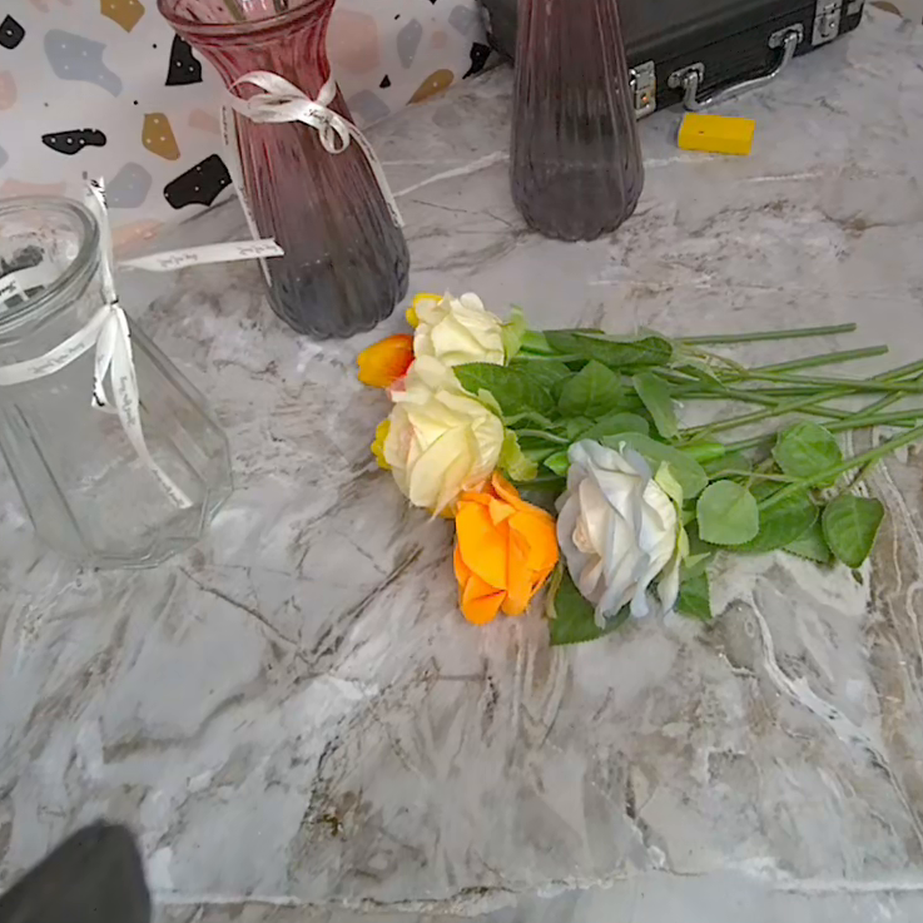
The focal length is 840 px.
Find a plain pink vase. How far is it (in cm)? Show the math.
Pixel: (572, 120)
Opposite edges: (514, 75), (627, 71)
Apparent size = √((627 - 514)² + (75 - 71)²) = 113 px
Real size ≈ 7.5 cm
Distance = focal length · real size / apparent size = 840 · 7.5 / 113 = 55.8 cm
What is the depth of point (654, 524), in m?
0.400
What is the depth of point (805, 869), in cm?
36.4
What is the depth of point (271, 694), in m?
0.427
